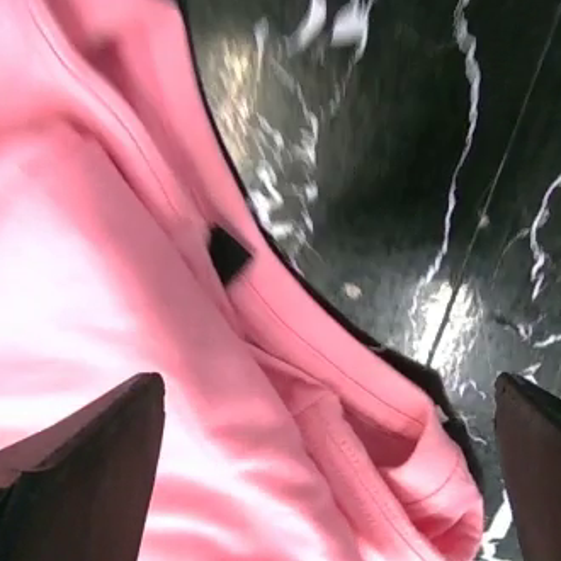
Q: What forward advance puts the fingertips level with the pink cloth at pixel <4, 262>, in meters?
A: 0.049
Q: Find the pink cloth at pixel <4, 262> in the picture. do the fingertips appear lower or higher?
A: lower
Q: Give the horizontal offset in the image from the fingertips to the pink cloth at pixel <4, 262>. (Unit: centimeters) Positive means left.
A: +9.1
